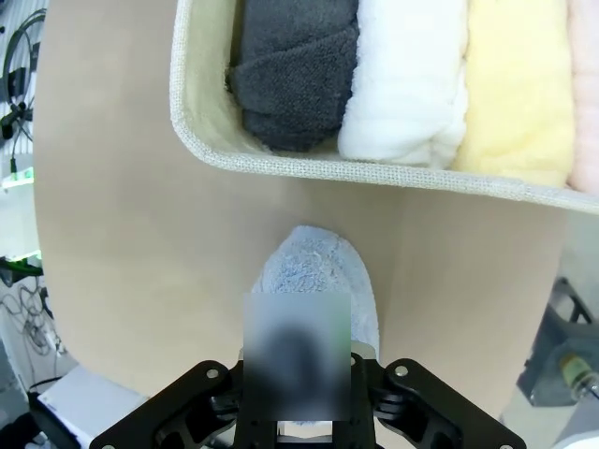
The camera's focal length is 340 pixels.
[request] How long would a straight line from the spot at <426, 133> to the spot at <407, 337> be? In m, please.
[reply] 0.192 meters
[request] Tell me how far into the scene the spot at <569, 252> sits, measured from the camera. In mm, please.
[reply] 1030 millimeters
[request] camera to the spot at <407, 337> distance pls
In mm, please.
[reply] 286 millimeters
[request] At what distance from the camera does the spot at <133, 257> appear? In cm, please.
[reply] 33.2 centimeters
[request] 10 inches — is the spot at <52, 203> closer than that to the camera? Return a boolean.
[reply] false
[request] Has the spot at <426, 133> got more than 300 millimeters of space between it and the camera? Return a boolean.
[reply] false
